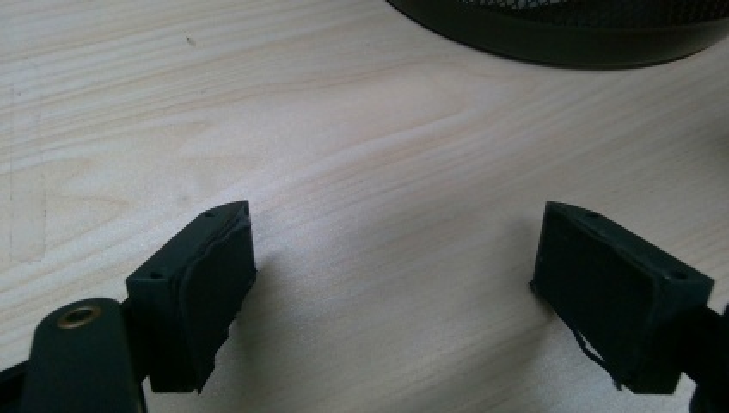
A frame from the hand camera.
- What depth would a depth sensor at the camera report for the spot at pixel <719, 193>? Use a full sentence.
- In this image, the depth of the spot at pixel <719, 193> is roughly 11.9 centimetres.
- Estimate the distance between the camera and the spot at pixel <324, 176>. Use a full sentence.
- The camera sees the spot at pixel <324, 176> at a depth of 12.2 centimetres.
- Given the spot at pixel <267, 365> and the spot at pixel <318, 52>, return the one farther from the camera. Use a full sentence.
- As for the spot at pixel <267, 365> and the spot at pixel <318, 52>, the farther away is the spot at pixel <318, 52>.
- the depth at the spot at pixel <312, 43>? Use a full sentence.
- The picture puts the spot at pixel <312, 43> at a depth of 15.1 centimetres.
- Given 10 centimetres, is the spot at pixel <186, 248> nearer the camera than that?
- Yes
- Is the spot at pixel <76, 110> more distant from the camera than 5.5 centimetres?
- Yes
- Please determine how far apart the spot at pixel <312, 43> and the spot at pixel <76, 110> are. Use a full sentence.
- Measured in 3D, the distance from the spot at pixel <312, 43> to the spot at pixel <76, 110> is 9.1 centimetres.
